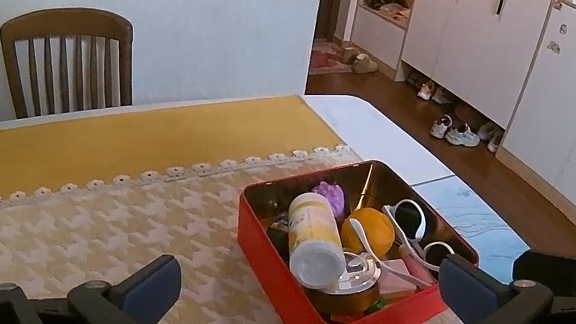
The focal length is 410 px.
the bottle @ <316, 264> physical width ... 4.1 cm
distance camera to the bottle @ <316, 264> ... 31.4 cm
